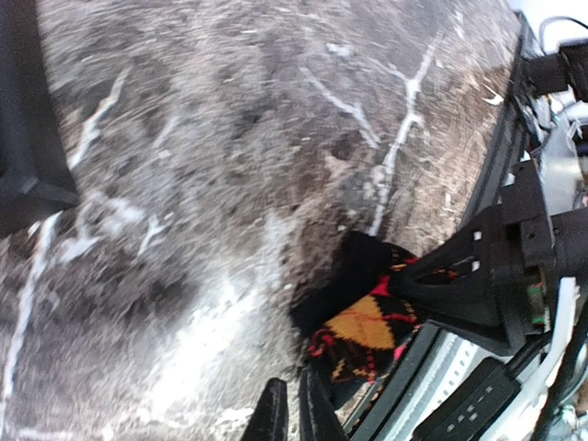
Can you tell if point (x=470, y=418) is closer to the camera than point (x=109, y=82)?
Yes.
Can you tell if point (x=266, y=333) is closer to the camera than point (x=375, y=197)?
Yes.
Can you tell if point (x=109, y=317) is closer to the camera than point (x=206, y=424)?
Yes.
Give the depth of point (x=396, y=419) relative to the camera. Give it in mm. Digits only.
216
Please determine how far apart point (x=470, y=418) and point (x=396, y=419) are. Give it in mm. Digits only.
161
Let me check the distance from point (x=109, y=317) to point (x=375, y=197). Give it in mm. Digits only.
166
